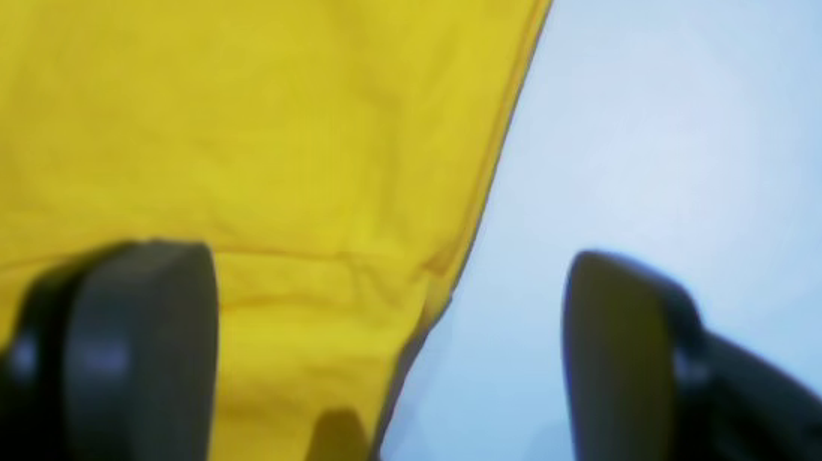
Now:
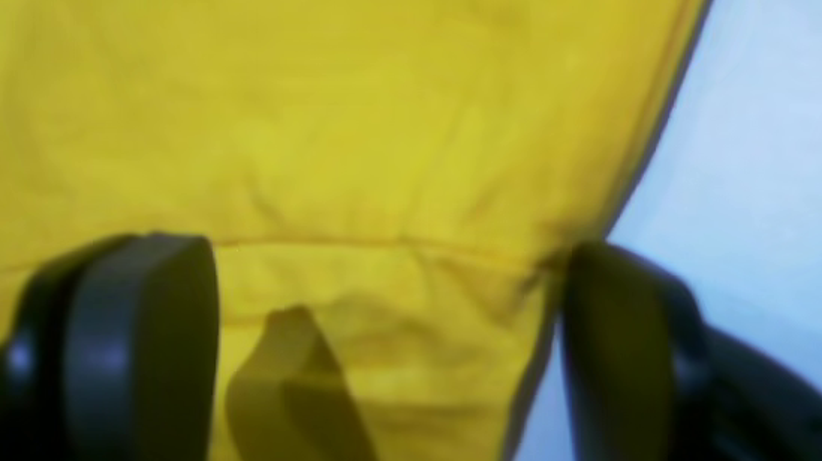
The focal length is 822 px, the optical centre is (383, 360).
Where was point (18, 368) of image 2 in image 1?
on the gripper
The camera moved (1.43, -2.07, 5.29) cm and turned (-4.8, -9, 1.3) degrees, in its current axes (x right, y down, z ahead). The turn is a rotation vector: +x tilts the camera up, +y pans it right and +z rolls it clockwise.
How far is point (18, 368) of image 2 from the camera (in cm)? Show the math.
Match in image 1: it moves with the camera, so can't triangulate
Depth ≈ 8.1 cm
